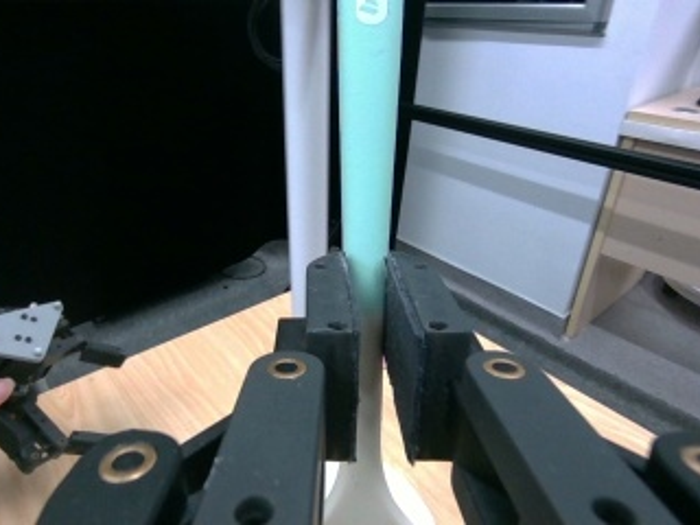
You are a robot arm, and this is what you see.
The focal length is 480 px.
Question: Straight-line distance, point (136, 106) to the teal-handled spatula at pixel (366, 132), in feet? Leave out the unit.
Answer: 4.5

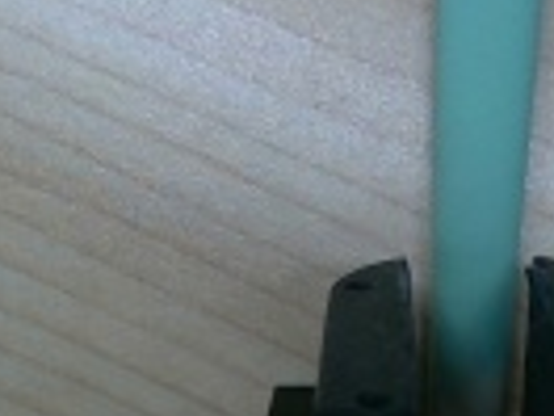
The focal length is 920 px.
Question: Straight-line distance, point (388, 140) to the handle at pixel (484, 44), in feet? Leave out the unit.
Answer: 0.1

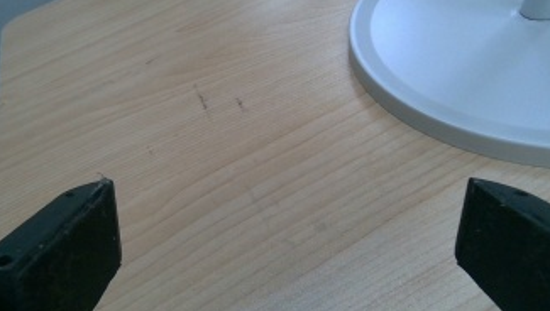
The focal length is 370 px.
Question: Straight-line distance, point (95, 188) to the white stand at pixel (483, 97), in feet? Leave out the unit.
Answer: 0.6

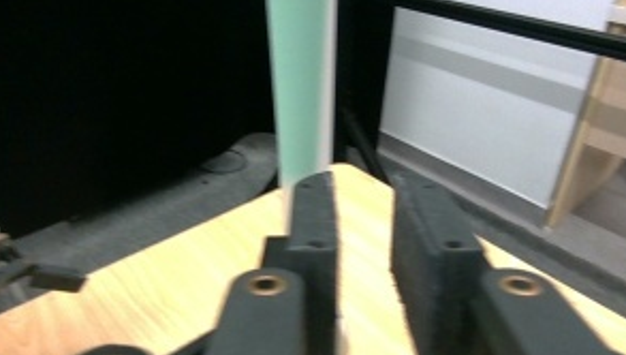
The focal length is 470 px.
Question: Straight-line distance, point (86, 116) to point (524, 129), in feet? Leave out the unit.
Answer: 4.3

